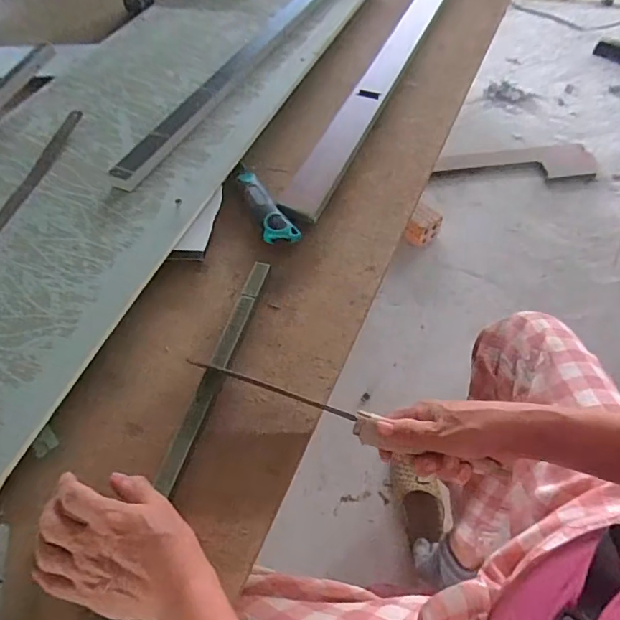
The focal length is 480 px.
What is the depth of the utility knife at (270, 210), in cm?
57.9
